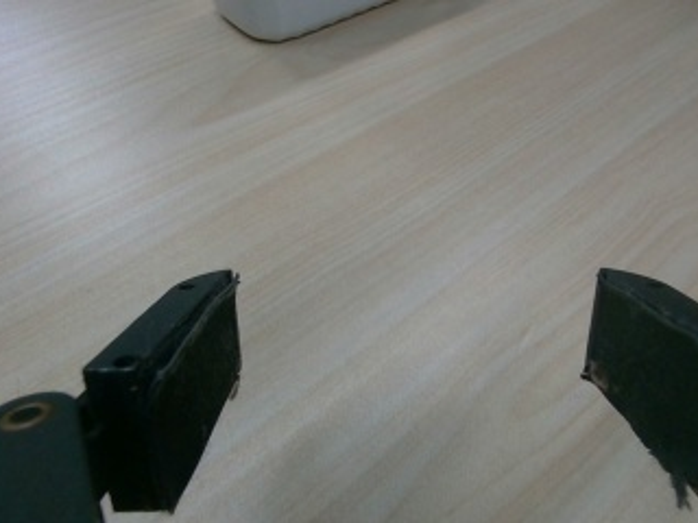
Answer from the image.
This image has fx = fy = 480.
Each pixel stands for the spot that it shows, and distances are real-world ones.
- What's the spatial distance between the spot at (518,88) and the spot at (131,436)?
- Straight-line distance, the spot at (518,88) to the spot at (131,436): 8.7 inches.
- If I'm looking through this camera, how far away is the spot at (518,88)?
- The spot at (518,88) lies at roughly 8.9 inches from the camera.
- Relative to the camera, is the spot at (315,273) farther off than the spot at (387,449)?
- Yes
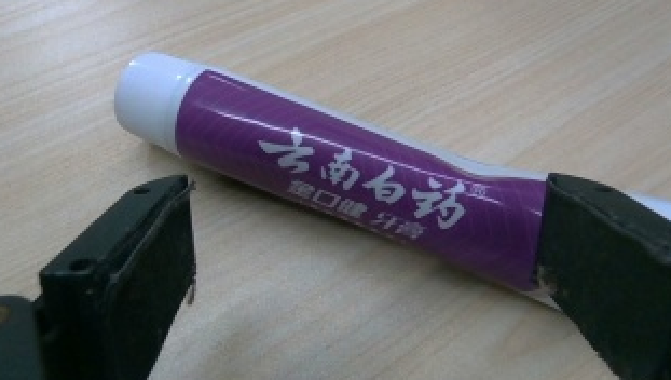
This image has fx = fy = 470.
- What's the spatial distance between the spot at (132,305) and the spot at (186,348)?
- Straight-line distance, the spot at (132,305) to the spot at (186,348): 2.3 inches.
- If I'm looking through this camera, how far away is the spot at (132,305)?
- The spot at (132,305) lies at roughly 2.7 inches from the camera.
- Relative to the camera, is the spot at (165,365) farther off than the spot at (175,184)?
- Yes
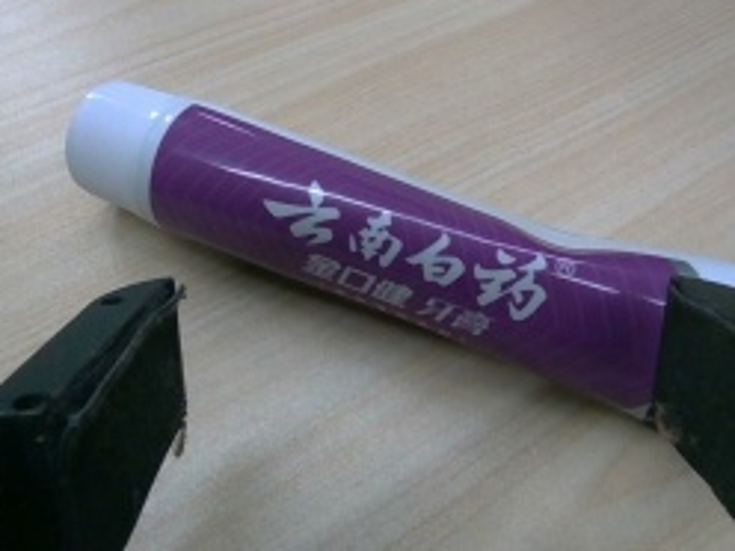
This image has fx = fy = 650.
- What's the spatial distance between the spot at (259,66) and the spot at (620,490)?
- Straight-line distance, the spot at (259,66) to the spot at (620,490): 5.6 inches.
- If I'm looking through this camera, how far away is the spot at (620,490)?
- The spot at (620,490) lies at roughly 4.9 inches from the camera.
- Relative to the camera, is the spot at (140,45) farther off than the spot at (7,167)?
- Yes
